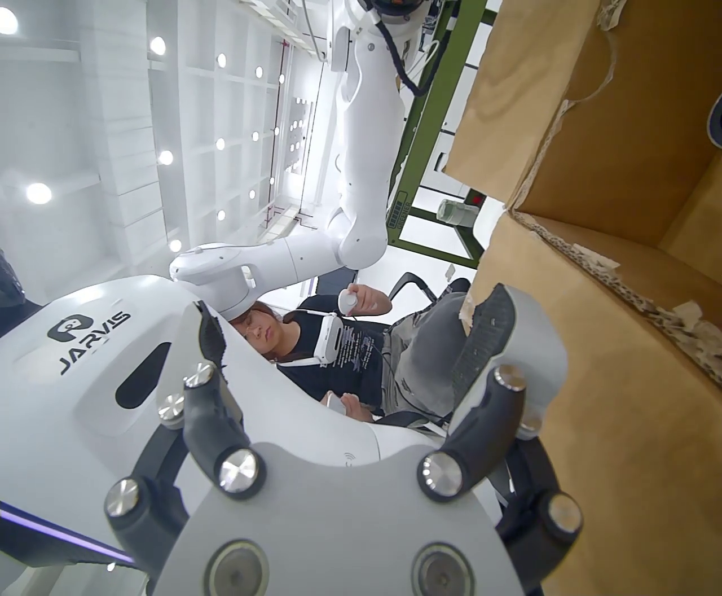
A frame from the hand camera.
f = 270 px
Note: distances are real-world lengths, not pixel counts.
Prompt: Straight-line distance, the spot at 161,114 to the spot at 454,322?
Response: 5.44 m

Prompt: Range to the spot at 454,322?
Response: 0.64 m

Prompt: the depth at the spot at 91,78?
Response: 3.04 m

Prompt: how much farther is the spot at 161,114 compared to the spot at 533,191
Response: 3.81 m

Prompt: Which is nearer to us in this shot, the spot at 247,35 or the spot at 81,213?
Response: the spot at 81,213

